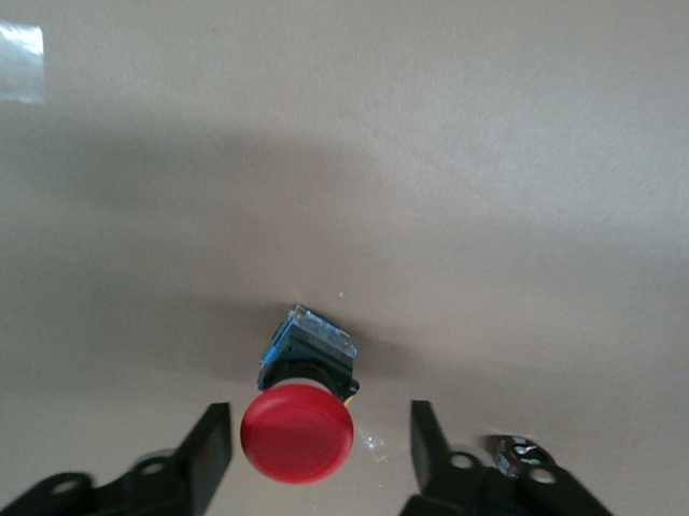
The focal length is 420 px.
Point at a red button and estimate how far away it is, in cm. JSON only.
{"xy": [297, 429], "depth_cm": 13.6}
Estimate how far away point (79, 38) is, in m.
0.17
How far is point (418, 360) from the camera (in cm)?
21.7
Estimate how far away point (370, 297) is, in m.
0.21
